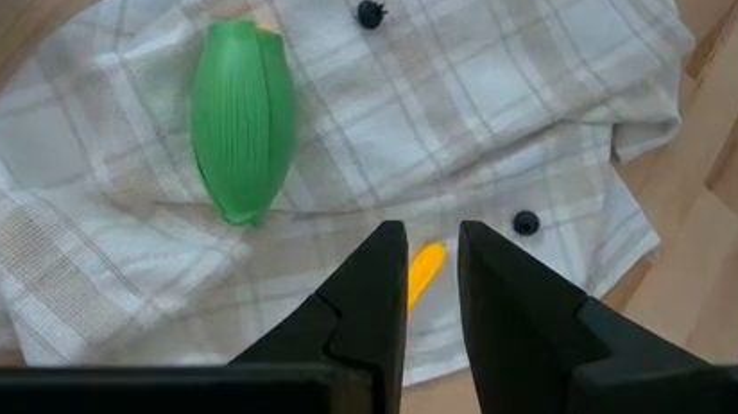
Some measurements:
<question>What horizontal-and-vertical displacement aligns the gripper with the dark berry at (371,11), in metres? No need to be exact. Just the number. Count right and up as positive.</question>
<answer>-0.02, 0.02</answer>
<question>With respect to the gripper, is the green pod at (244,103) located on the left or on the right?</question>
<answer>left</answer>
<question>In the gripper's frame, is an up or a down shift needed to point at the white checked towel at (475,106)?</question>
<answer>down</answer>
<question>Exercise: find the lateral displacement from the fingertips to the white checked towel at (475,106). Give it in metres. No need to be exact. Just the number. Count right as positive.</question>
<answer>0.04</answer>
